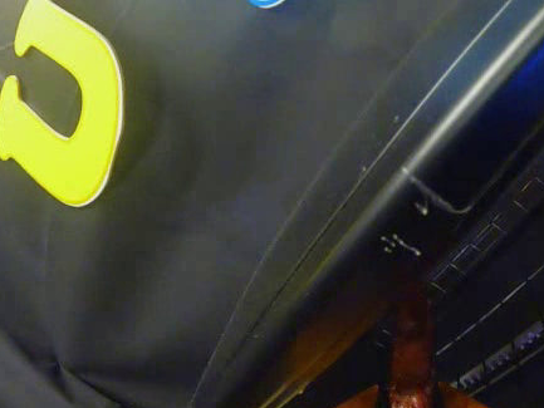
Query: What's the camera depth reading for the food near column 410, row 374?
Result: 105 mm
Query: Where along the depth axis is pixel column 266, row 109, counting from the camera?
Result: 445 mm
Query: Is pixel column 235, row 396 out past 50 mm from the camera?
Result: yes
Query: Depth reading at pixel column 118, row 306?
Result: 673 mm
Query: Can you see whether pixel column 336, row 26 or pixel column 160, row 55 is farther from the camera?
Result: pixel column 160, row 55
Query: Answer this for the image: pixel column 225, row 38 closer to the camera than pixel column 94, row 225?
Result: yes
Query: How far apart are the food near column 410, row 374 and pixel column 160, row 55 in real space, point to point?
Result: 468 mm
